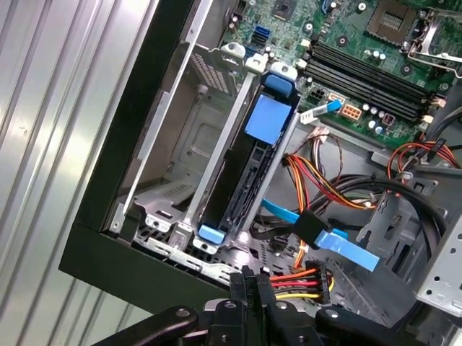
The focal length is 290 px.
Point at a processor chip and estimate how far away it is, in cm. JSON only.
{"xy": [392, 21], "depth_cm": 29.9}
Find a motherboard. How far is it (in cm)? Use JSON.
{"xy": [349, 47], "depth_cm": 30.6}
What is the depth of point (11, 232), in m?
0.369
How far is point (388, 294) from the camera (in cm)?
25.9
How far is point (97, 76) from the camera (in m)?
0.345
